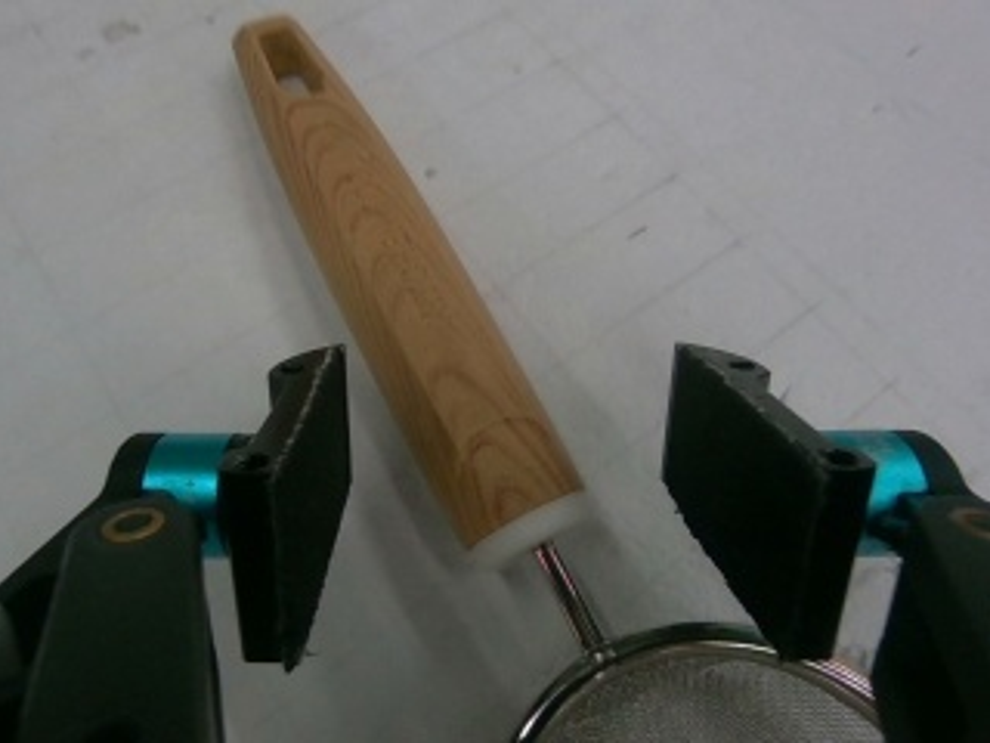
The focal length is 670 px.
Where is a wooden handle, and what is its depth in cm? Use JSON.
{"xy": [450, 379], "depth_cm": 10.1}
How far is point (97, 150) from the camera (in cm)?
14.2
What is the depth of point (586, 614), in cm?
10.6
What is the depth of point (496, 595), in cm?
10.8
